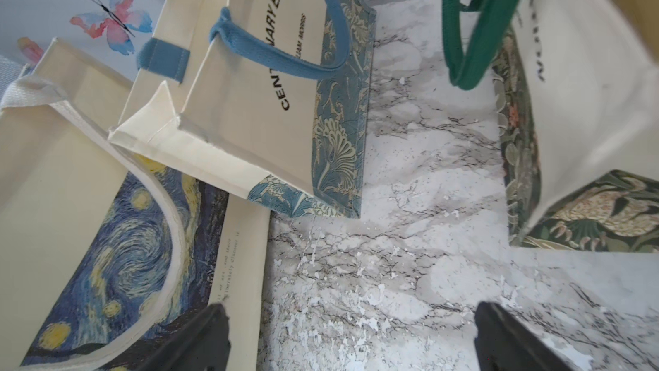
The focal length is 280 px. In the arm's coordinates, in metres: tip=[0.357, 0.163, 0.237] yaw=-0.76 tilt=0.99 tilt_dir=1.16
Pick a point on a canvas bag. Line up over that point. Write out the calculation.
Canvas bag: at (32, 188)
Where the gripper would land: (452, 312)
Gap right in the image: about -0.283 m
Gap up in the image: about 0.084 m
Image right, in the arm's axes = (cos(yaw), sin(yaw)) = (cos(-0.76), sin(-0.76)) = (0.725, -0.689)
Image up, in the arm's axes = (-sin(yaw), cos(yaw)) = (0.689, 0.725)
Move = gap right * image right + gap up * image up = -0.283 * (0.725, -0.689) + 0.084 * (0.689, 0.725) = (-0.147, 0.256) m
Target = tip + move = (0.357, 0.163) + (-0.147, 0.256) = (0.210, 0.419) m
Length of the move = sqrt((-0.147)^2 + 0.256^2) = 0.295 m
Lined up before the move (within 0.02 m)? 0.295 >= 0.02, so no
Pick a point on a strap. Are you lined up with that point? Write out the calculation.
Strap: at (245, 45)
Where the gripper would land: (452, 312)
Gap right in the image: about -0.090 m
Gap up in the image: about 0.170 m
Image right, in the arm's axes = (cos(yaw), sin(yaw)) = (cos(-0.76), sin(-0.76)) = (0.725, -0.689)
Image up, in the arm's axes = (-sin(yaw), cos(yaw)) = (0.689, 0.725)
Move = gap right * image right + gap up * image up = -0.090 * (0.725, -0.689) + 0.170 * (0.689, 0.725) = (0.052, 0.185) m
Target = tip + move = (0.357, 0.163) + (0.052, 0.185) = (0.409, 0.348) m
Length of the move = sqrt(0.052^2 + 0.185^2) = 0.192 m
Lined up (within 0.02 m)? 0.192 >= 0.02, so no
